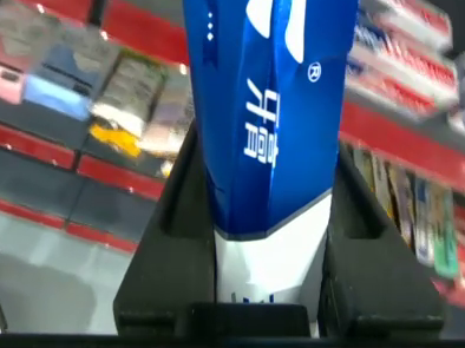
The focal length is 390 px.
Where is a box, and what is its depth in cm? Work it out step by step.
Location: (67, 77)
Opposite edges: (45, 56), (102, 85)
Apparent span = √((102 − 45)² + (85 − 56)²) = 64 px
Physical span ≈ 11.0 cm
Depth = focal length × physical span ÷ apparent span = 390 × 11.0 ÷ 64 = 67.0 cm
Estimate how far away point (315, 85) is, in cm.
6.4
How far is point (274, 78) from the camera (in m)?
0.061
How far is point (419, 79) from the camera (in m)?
0.381
